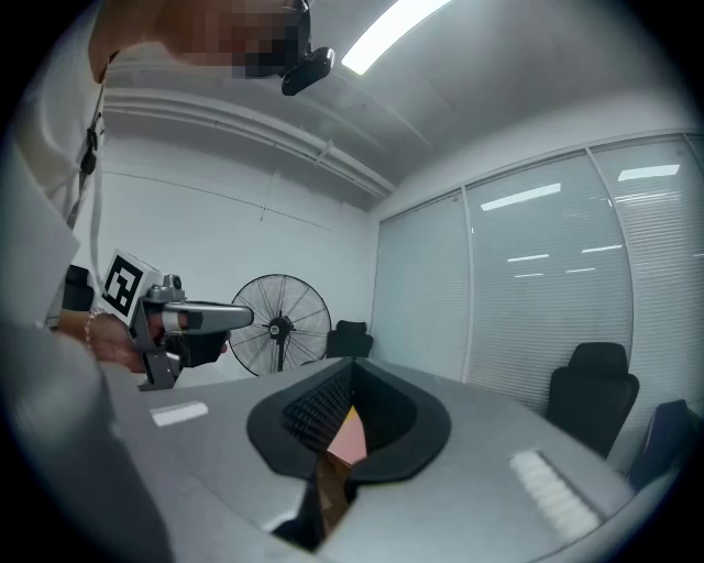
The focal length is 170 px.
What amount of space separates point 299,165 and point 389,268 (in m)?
1.744

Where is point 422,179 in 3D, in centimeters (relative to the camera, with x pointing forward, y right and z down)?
(160.8, 75.1, -108.0)

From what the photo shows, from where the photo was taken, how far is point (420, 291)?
145.1cm

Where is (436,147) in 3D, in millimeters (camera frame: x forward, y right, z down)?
(1472, 909, -1453)

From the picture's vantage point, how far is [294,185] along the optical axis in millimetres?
1790

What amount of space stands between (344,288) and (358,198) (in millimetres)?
1339

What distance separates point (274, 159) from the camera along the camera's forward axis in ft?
5.459

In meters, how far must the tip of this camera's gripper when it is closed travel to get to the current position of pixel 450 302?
1.345

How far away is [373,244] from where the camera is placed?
7.023ft

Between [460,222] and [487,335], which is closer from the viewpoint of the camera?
[487,335]

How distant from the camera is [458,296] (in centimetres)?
116.0

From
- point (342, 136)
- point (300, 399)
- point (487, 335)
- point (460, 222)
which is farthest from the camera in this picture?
point (342, 136)

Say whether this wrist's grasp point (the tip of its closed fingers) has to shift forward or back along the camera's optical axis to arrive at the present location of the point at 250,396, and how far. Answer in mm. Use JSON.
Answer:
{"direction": "back", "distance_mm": 54}

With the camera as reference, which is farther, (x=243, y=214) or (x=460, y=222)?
(x=243, y=214)

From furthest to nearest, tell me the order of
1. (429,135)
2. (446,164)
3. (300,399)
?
(429,135), (446,164), (300,399)

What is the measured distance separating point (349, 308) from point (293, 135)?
1.984 meters

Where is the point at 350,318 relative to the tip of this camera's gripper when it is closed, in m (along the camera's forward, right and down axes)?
(1.930, -0.052, 0.462)

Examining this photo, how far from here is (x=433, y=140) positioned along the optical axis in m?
1.494

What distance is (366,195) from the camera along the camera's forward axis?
7.880ft

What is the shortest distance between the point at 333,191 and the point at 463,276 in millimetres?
1864

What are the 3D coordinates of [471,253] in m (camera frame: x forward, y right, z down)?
(1.114, 0.891, -0.183)

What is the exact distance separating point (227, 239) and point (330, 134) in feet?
6.033

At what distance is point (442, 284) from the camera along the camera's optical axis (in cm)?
128.8

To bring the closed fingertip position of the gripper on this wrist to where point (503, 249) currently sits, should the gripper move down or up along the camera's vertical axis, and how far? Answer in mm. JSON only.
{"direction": "up", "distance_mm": 249}

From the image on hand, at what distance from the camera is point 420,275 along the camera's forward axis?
148.8 centimetres

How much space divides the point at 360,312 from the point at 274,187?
6.041ft

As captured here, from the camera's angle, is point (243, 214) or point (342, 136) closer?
point (243, 214)
